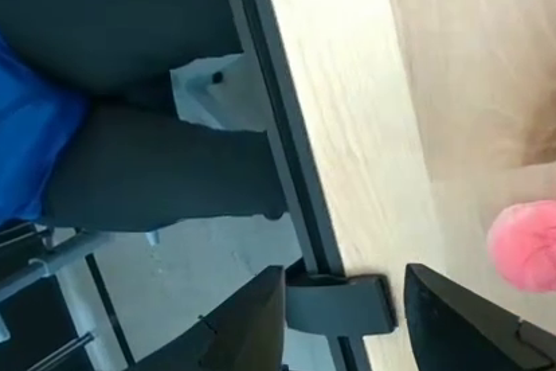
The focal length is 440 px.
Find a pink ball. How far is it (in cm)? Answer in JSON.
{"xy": [545, 239], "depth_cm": 12.3}
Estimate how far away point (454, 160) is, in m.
0.15
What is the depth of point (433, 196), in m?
0.15
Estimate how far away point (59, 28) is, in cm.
52.4
